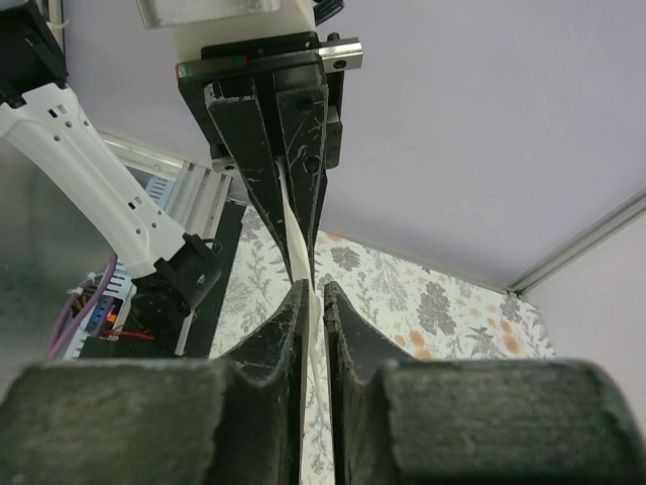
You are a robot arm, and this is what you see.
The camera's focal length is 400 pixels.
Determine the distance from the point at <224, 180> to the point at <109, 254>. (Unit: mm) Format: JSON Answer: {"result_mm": 258}
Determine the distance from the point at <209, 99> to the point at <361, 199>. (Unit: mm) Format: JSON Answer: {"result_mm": 639}
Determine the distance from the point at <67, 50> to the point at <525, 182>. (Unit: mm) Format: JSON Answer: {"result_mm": 796}
